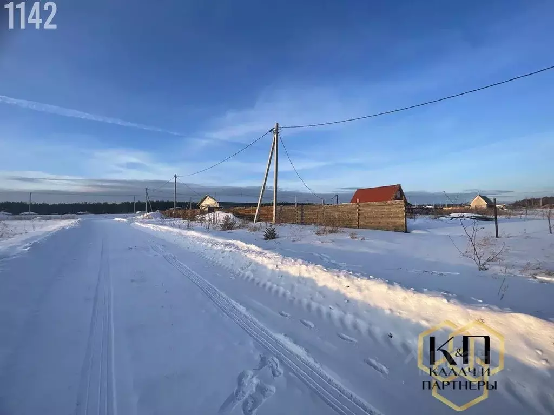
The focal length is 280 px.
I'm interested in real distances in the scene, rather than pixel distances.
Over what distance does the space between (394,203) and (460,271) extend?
9.97 metres

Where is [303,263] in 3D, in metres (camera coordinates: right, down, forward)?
(0.70, 1.49, 7.46)

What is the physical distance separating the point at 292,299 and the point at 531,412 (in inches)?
149

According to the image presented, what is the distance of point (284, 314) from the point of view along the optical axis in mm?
5059

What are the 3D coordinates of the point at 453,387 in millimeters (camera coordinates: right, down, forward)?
(1941, 1977, 3119)

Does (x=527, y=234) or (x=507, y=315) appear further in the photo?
(x=527, y=234)

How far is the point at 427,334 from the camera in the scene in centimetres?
401

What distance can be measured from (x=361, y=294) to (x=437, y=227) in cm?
1766

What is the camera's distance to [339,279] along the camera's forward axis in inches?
241

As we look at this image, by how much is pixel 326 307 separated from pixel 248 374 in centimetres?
237

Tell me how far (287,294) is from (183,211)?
1698 inches

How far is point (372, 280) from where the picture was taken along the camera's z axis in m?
5.75

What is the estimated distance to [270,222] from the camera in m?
25.3

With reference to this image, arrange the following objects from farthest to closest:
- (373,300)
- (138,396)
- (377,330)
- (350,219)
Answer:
1. (350,219)
2. (373,300)
3. (377,330)
4. (138,396)

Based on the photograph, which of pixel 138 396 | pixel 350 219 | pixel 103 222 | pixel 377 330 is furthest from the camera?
pixel 103 222

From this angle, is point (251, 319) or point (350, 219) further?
point (350, 219)

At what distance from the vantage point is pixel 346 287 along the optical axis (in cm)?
583

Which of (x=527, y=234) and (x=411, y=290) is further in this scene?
(x=527, y=234)

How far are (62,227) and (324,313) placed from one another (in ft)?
108

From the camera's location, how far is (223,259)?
387 inches

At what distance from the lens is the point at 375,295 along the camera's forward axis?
5254mm

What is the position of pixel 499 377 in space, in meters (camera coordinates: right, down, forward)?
(2.48, 1.91, 3.17)

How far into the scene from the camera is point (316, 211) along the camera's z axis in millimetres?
21844
